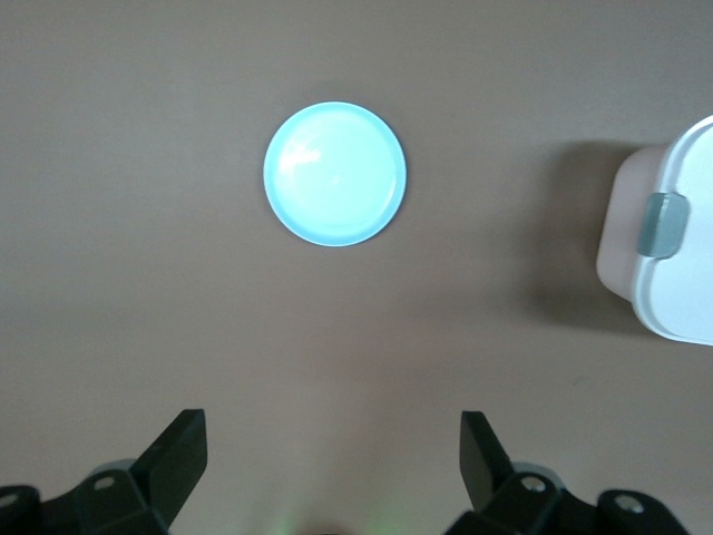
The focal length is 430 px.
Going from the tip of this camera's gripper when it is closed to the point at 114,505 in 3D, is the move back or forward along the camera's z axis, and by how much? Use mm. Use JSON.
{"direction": "back", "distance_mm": 68}

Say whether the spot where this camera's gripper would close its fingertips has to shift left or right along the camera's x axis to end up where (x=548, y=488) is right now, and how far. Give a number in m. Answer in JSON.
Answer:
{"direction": "right", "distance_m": 0.056}

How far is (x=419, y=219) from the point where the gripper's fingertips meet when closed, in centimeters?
45.9

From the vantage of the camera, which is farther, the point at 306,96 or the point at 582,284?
the point at 582,284

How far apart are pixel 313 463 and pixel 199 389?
210mm

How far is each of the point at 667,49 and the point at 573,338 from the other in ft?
1.290

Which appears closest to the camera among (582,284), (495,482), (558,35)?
(495,482)

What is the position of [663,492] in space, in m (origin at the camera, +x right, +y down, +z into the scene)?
(0.473, 0.342, 0.667)

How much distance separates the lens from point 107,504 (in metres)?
0.097

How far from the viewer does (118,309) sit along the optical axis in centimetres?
63.2

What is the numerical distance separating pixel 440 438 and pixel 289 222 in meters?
0.396

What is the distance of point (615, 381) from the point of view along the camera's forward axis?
633mm

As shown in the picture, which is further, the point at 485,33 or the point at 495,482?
the point at 485,33

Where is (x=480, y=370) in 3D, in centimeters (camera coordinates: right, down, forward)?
(17.8, 14.5, 63.5)

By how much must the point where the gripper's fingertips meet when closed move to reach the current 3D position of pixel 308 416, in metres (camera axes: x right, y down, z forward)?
(-0.069, 0.157, 0.493)

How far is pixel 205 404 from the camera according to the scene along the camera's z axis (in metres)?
0.659

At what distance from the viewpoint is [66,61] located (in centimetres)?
56.5

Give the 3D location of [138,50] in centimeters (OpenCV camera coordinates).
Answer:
(-28.9, -29.0, 55.9)

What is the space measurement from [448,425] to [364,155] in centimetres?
41.6

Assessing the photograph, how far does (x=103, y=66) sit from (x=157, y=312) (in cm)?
34.0

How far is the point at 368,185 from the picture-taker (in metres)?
0.578

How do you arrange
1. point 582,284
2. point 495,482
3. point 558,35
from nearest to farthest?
point 495,482 < point 558,35 < point 582,284

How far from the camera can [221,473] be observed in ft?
2.239

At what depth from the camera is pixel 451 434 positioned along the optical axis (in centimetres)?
65.7

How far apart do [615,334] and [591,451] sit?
19.0cm

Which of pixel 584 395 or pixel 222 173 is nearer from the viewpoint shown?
pixel 222 173

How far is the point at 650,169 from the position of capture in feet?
1.546
